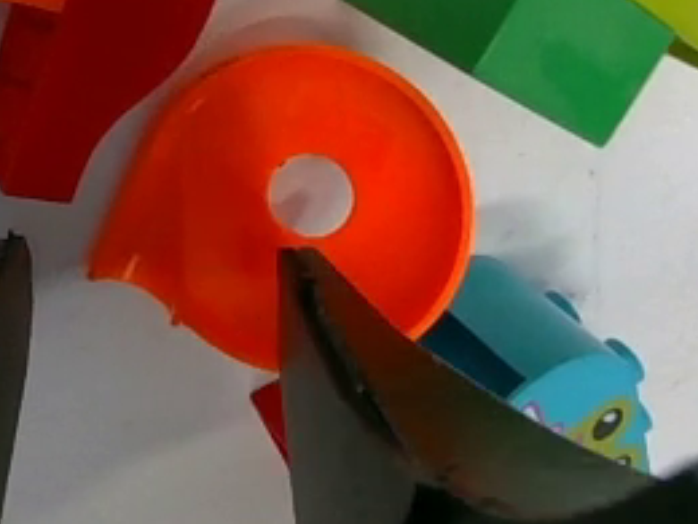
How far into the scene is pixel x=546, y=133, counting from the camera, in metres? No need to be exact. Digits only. 0.20
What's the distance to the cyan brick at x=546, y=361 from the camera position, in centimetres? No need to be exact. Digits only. 18
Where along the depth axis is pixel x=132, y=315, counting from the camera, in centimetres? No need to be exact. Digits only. 17
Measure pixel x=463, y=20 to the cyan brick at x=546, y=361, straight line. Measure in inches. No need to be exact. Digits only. 3
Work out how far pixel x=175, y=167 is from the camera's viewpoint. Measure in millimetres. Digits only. 148
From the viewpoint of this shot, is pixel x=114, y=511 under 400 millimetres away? yep
